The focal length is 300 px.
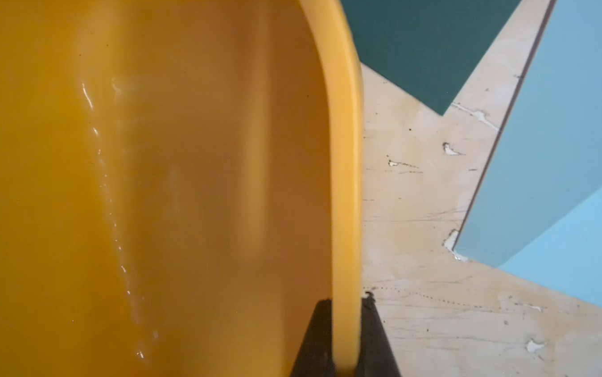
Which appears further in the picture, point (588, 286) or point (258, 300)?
point (258, 300)

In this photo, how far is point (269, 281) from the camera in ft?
0.51

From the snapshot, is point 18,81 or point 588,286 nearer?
point 588,286

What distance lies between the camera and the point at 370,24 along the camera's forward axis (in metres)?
0.11

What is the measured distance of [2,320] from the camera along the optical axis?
152 mm

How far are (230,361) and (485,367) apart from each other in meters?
0.13

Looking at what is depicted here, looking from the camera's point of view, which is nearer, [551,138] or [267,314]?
[551,138]

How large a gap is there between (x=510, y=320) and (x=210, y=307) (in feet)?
0.49

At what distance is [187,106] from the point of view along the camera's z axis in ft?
0.45

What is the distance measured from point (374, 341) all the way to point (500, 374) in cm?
11.0

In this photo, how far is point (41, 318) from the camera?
164 millimetres

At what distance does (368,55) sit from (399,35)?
0.54 inches

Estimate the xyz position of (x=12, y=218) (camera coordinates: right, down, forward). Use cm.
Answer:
(-12.0, 1.0, 14.7)

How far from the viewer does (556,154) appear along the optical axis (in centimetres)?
10.0

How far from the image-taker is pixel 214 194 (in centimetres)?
15.0

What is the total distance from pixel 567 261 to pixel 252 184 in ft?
0.45

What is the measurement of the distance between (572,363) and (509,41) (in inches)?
5.24

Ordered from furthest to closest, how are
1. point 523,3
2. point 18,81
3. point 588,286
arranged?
point 18,81, point 588,286, point 523,3

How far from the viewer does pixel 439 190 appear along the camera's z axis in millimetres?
120

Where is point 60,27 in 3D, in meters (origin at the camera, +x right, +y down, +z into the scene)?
(-0.099, -0.063, 0.132)

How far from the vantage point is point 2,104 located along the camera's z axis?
13.2 cm

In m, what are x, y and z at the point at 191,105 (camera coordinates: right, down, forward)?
(-0.048, -0.035, 0.137)

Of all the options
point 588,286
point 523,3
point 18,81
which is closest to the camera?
point 523,3
